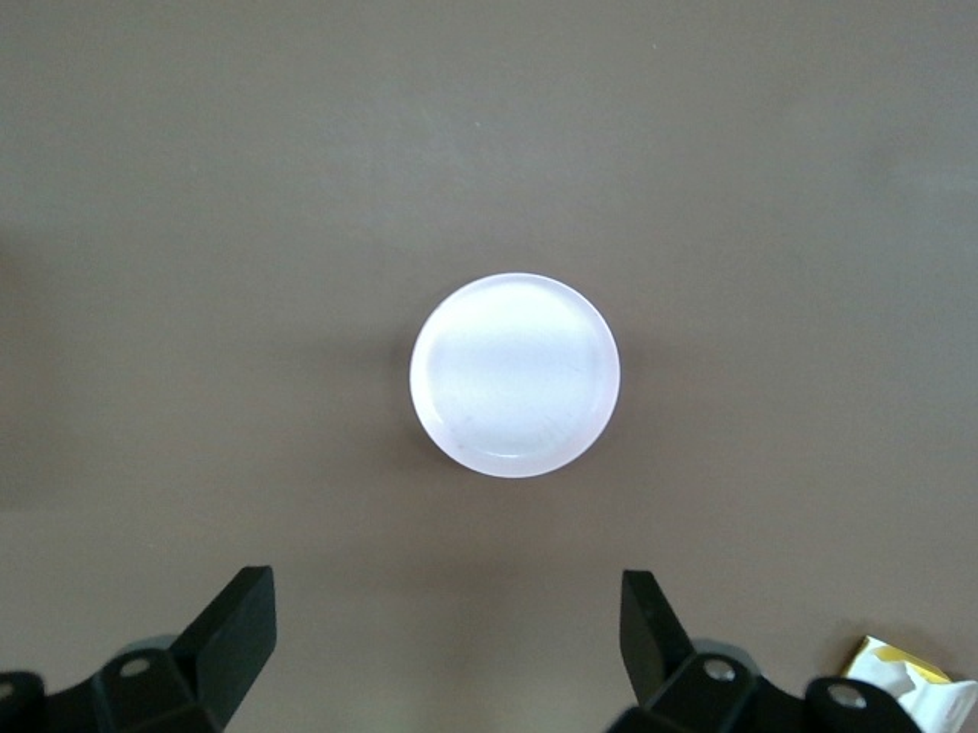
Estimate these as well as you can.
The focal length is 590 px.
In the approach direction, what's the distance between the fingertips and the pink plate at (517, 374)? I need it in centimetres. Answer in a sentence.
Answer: The remaining forward travel before the fingers are even with the pink plate at (517, 374) is 37.6 centimeters.
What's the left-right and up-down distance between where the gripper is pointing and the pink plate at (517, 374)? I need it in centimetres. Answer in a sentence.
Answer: Depth aside, aligning with the pink plate at (517, 374) needs a move of 3.6 centimeters right and 1.1 centimeters up.
